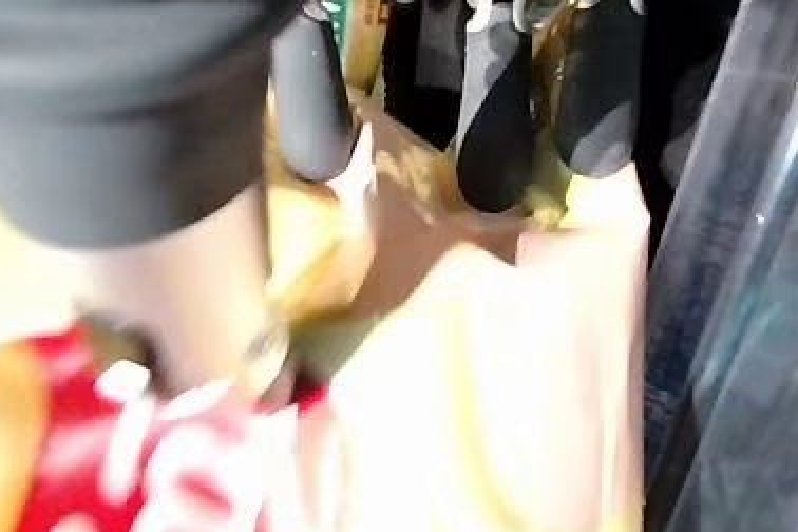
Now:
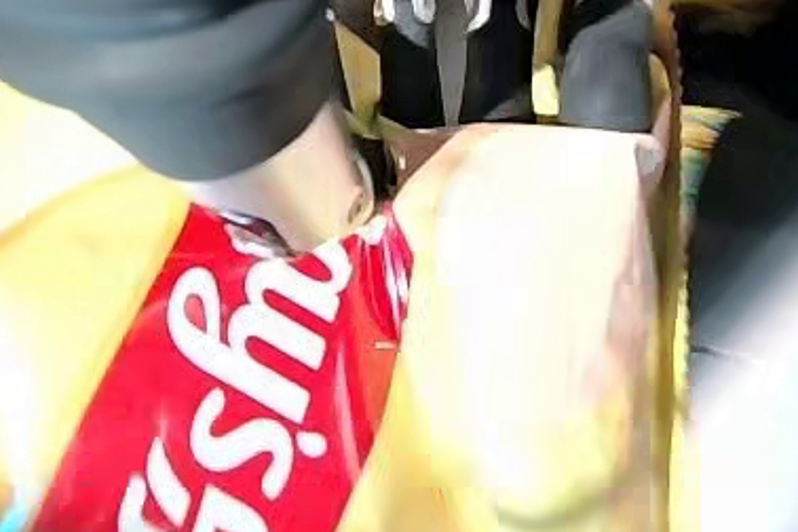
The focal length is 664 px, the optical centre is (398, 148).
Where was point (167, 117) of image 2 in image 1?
moved
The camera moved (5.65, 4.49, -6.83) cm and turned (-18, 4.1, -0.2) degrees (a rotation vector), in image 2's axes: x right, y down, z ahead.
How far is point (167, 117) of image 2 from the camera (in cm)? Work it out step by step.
Same point in image 1: it moved, so can't triangulate
Depth by eye ≈ 6.9 cm
